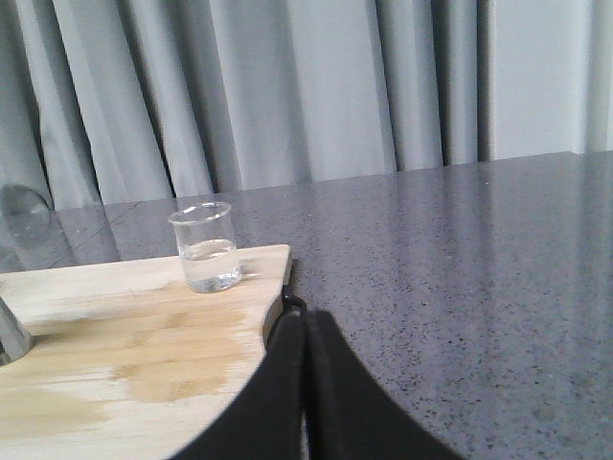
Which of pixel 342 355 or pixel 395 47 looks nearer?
pixel 342 355

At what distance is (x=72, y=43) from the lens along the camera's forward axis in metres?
0.686

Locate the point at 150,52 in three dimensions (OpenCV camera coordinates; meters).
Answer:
(-0.235, -0.248, 0.698)

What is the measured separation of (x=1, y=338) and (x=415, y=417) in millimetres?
263

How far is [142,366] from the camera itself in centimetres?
28.1

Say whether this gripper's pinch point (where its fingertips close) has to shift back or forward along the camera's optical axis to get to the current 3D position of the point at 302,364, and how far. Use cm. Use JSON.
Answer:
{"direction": "back", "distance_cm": 2.9}

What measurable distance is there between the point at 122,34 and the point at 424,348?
2.113 feet

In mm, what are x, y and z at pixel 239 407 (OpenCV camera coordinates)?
(-11, 30, 75)

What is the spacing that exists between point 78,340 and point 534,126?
0.651 meters

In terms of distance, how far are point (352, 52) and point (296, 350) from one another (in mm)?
645

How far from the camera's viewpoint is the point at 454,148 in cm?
72.0

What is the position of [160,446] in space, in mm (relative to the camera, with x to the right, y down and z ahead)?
(-68, 103, 215)

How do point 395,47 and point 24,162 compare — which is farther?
point 24,162

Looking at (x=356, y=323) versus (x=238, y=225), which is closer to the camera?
(x=356, y=323)

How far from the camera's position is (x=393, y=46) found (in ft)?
2.225

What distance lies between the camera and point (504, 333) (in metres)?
0.290

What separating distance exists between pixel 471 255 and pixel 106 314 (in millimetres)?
300

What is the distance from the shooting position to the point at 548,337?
28.1 centimetres

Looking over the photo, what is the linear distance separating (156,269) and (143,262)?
0.031 meters

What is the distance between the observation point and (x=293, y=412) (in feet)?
0.240

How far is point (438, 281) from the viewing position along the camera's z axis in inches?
14.56

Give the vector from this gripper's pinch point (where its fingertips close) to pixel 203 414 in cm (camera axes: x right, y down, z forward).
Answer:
(-5.3, 6.4, 11.5)

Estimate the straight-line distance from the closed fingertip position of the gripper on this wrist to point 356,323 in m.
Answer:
0.213

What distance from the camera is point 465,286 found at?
1.171 feet

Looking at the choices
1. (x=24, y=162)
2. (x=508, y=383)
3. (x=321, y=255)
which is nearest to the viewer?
(x=508, y=383)

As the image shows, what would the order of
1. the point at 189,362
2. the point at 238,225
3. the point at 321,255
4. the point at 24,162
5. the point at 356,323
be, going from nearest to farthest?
the point at 189,362
the point at 356,323
the point at 321,255
the point at 238,225
the point at 24,162

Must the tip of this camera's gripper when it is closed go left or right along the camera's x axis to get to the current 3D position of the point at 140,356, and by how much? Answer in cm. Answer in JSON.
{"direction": "left", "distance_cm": 10.6}
